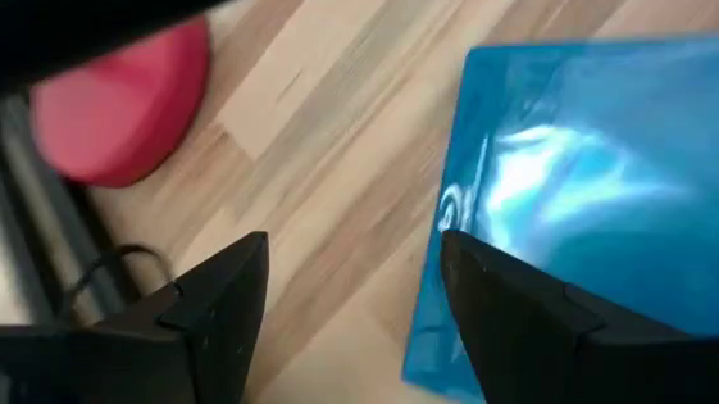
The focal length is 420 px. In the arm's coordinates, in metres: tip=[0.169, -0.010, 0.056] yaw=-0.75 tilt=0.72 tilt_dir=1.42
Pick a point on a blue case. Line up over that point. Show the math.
Blue case: at (586, 176)
Where the gripper would land: (423, 259)
Error right in the image ~ 0.061 m
Error up in the image ~ 0.027 m
Image right, in the arm's axes = (cos(yaw), sin(yaw)) = (cos(-0.75), sin(-0.75)) = (0.732, -0.682)
Image up, in the arm's axes = (-sin(yaw), cos(yaw)) = (0.682, 0.732)
Move = error right * image right + error up * image up = 0.061 * (0.732, -0.682) + 0.027 * (0.682, 0.732) = (0.063, -0.022) m
New position = tip + move = (0.169, -0.010) + (0.063, -0.022) = (0.232, -0.032) m
Distance to move = sqrt(0.063**2 + (-0.022)**2) = 0.067 m
Already lined up (within 0.02 m)? 0.067 >= 0.02, so no
